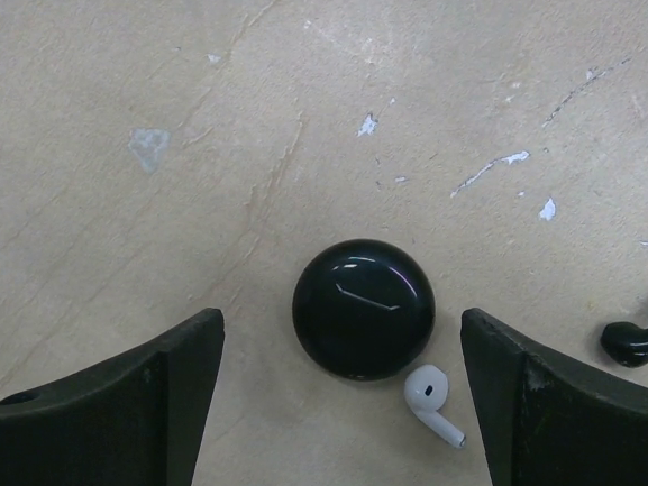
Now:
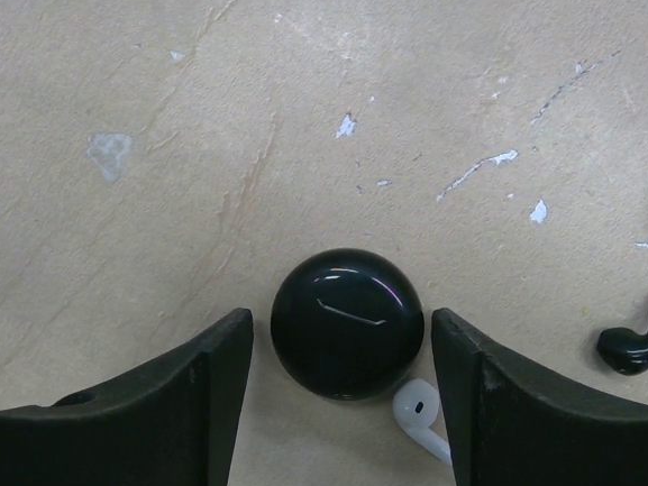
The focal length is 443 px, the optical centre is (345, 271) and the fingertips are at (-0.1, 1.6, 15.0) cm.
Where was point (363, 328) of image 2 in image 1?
[378, 313]
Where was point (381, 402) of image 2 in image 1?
[393, 384]
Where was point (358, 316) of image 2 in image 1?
[374, 301]
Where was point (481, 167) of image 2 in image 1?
[493, 167]
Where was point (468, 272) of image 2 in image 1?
[479, 265]
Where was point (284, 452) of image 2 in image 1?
[300, 431]
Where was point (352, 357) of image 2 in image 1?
[367, 340]
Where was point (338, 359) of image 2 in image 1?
[354, 341]
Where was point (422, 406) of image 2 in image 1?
[432, 390]
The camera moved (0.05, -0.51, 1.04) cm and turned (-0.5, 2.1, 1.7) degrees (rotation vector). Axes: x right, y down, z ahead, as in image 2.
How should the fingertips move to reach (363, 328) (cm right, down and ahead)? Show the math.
In image 1: (378, 313)
Lens distortion: small
Without the rotation = (378, 313) rotated by (0.5, -2.1, -1.7) degrees = (363, 308)
Shift in y = 308 − 328 = -20 px
Pixels from centre = 308 − 271 = 37 px
Depth = (focal length × move down − pixels from centre × move ahead) / shift = (443 × (-0.51) − 37 × 1.04) / (-20) = (-225.93 − 38.48) / (-20) = -264.41 / (-20) = 13.2 cm
Right of the camera = (x − centre x) × depth / focal length = (363 − 345) × 13.2 / 443 = 0.5 cm
Down from the camera = (y − centre y) × depth / focal length = (328 − 271) × 13.2 / 443 = 1.7 cm
From the fingertips = (right, down, depth) − fingertips = (0.5, 1.7, 13.2) − (-0.1, 1.6, 15.0) = (0.6, 0.1, -1.8) cm
Between the fingers? maybe
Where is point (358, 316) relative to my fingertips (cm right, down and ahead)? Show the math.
In image 1: (374, 301)
Lens distortion: small
Without the rotation = (374, 301) rotated by (0.5, -2.1, -1.7) degrees = (359, 296)
Shift in y = 296 − 316 = -20 px
Pixels from centre = 296 − 271 = 25 px
Depth = (focal length × move down − pixels from centre × move ahead) / shift = (443 × (-0.51) − 25 × 1.04) / (-20) = (-225.93 − 26) / (-20) = -251.93 / (-20) = 12.6 cm
Right of the camera = (x − centre x) × depth / focal length = (358 − 345) × 12.6 / 443 = 0.4 cm
Down from the camera = (y − centre y) × depth / focal length = (316 − 271) × 12.6 / 443 = 1.3 cm
From the fingertips = (right, down, depth) − fingertips = (0.4, 1.3, 12.6) − (-0.1, 1.6, 15.0) = (0.5, -0.3, -2.4) cm
Between the fingers? no
